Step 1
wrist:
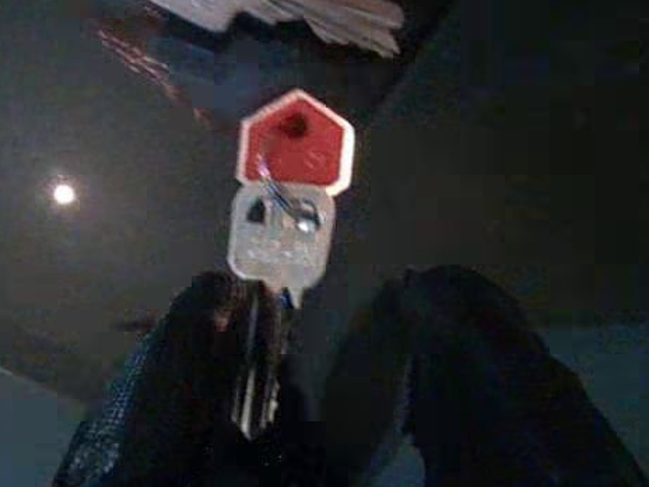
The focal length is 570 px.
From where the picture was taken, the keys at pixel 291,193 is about 11 cm away.
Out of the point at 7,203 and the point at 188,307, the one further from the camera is the point at 7,203.
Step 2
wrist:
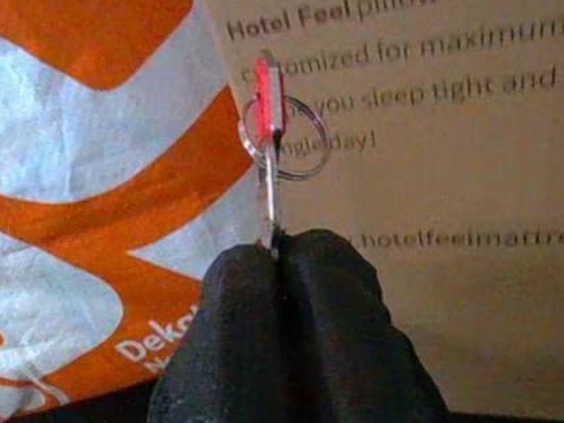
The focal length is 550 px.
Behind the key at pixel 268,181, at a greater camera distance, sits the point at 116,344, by 18 cm.
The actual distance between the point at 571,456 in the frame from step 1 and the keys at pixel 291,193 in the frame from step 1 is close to 6 cm.
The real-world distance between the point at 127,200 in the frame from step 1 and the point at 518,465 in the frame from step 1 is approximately 9 cm.
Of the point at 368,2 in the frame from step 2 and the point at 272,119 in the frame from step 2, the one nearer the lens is the point at 272,119 in the frame from step 2.
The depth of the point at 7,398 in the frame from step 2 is 31 cm.
